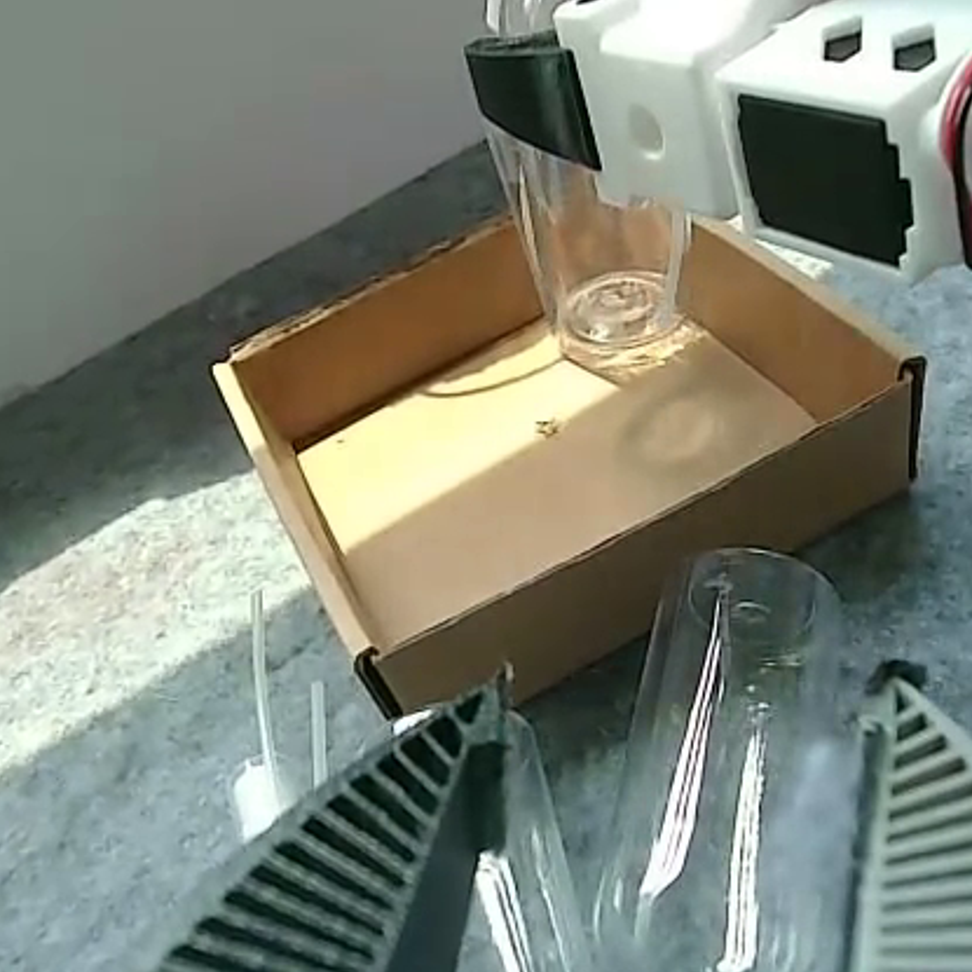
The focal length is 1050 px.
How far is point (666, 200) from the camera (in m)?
0.21
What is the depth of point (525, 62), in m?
0.21
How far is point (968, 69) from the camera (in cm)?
15.6
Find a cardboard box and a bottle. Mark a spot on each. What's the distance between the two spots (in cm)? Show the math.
Cardboard box: pixel (490, 500), depth ≈ 31.8 cm
Bottle: pixel (717, 926), depth ≈ 21.6 cm
Difference across the image ≈ 10.5 cm
Depth difference = 31.8 - 21.6 = 10.2 cm
Straight-line distance = sqrt(difference across the image^2 + depth difference^2) = sqrt(10.5^2 + 10.2^2) = 14.6 cm
